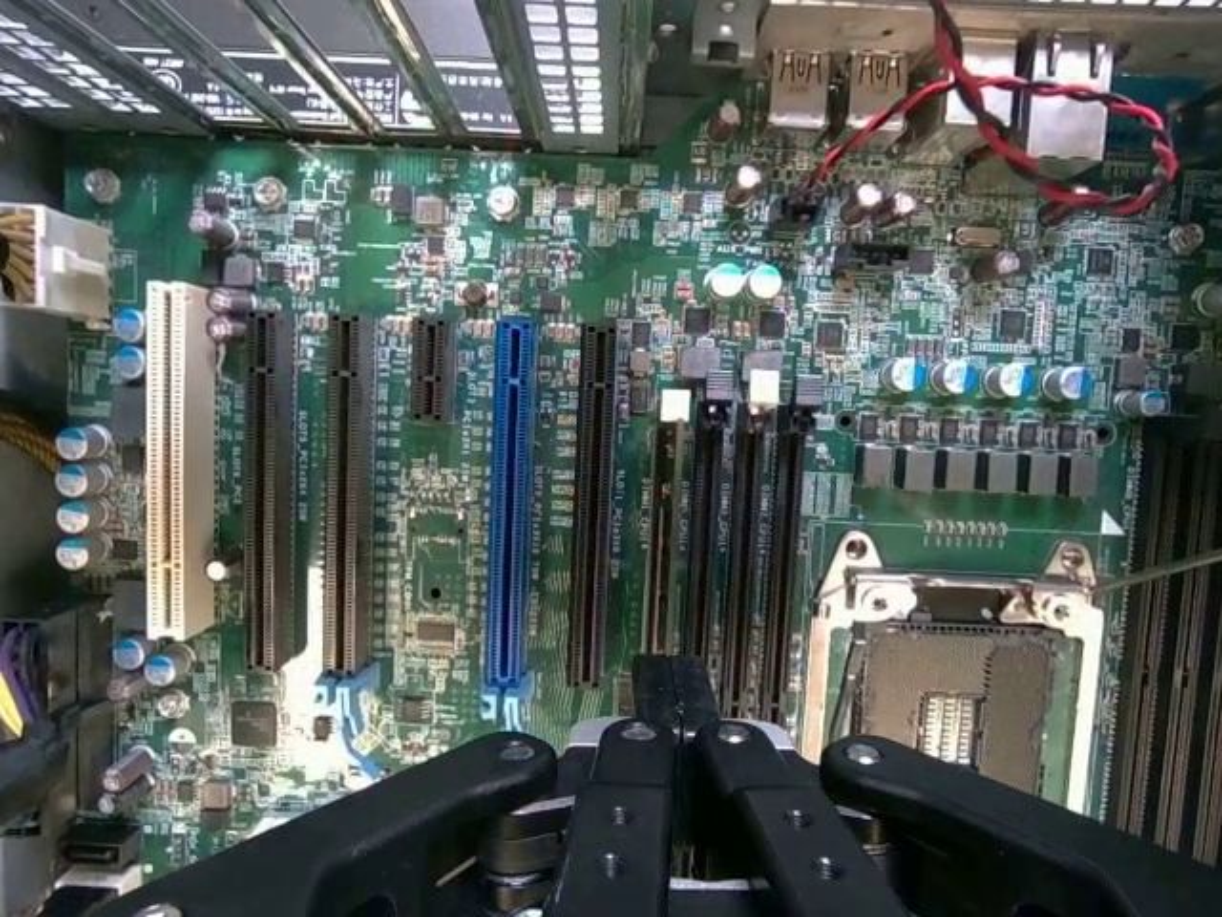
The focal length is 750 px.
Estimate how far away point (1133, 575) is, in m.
0.177
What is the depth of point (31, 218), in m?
0.164
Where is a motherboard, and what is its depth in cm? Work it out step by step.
Position in the image: (478, 428)
Opposite edges: (79, 503), (1140, 436)
Apparent size = √((1140 - 79)² + (503 - 436)²) = 1063 px
Actual size ≈ 27.1 cm
Distance = focal length × actual size / apparent size = 750 × 27.1 / 1063 = 19.1 cm
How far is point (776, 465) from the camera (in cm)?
19.0
